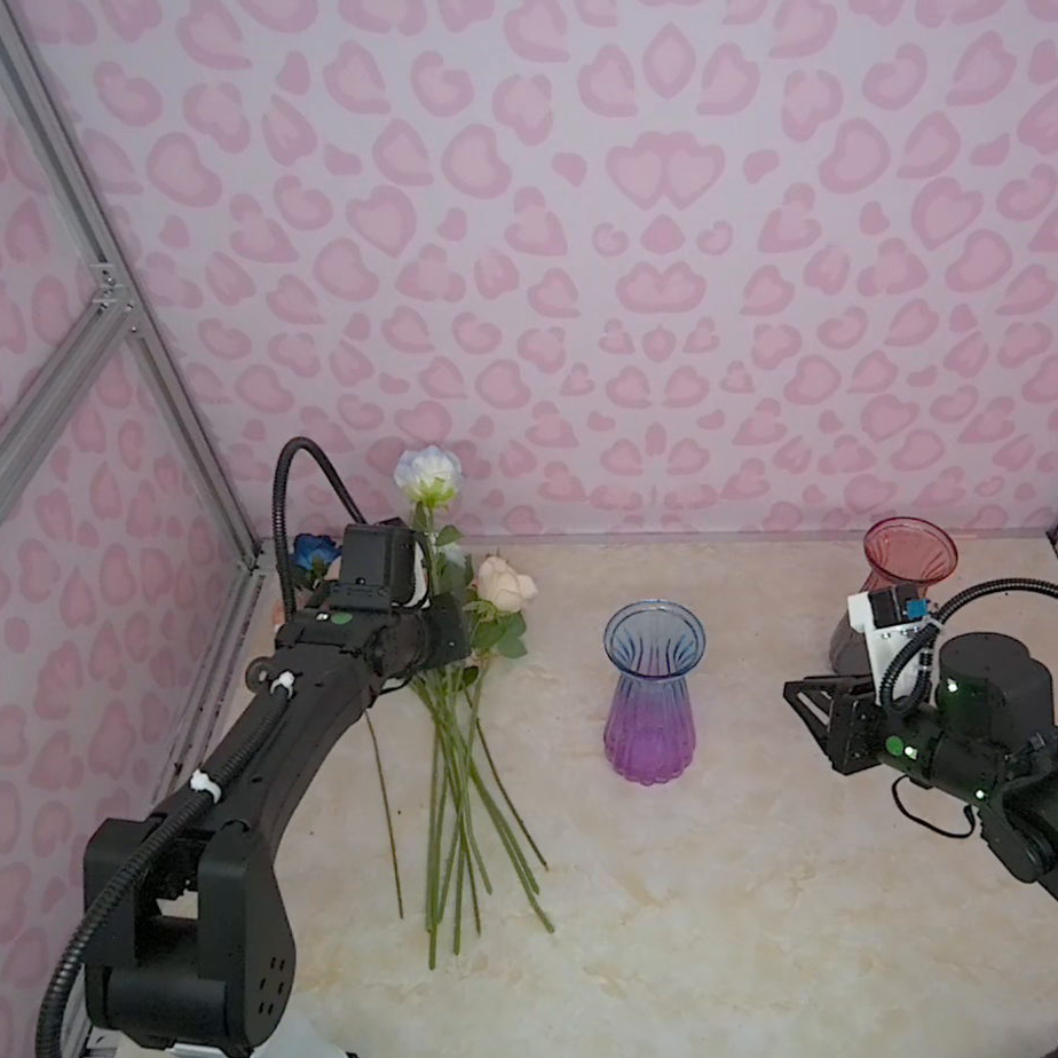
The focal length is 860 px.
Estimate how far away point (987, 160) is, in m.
0.881
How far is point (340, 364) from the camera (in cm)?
105.1
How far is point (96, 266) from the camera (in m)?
0.913
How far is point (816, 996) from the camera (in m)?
0.838
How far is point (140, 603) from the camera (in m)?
1.029
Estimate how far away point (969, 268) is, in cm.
96.5
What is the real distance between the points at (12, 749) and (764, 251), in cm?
92.0
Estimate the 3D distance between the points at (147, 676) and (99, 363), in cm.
37.4
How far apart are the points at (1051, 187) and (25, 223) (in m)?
1.031
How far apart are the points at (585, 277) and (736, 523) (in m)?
0.435
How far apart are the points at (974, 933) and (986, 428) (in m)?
0.636
